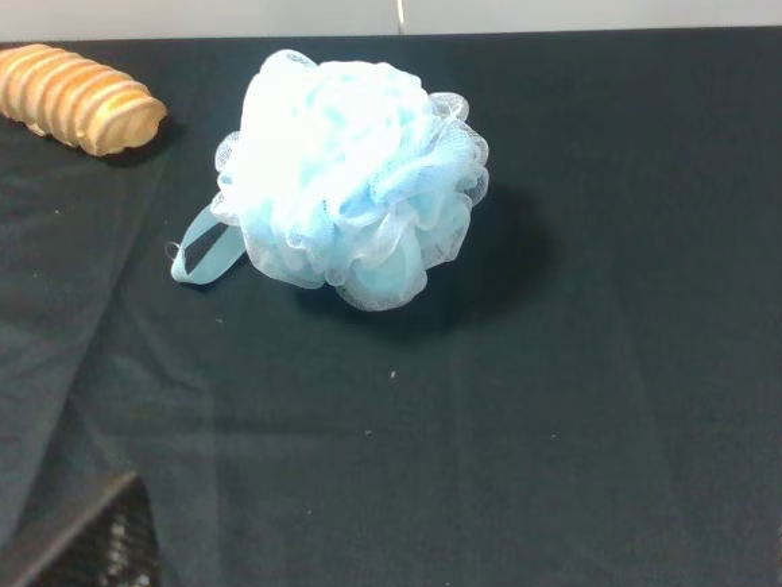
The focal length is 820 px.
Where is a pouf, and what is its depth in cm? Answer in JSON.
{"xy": [352, 181], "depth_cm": 42.5}
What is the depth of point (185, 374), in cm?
46.2
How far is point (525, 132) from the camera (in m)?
0.59
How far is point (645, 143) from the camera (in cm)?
58.0
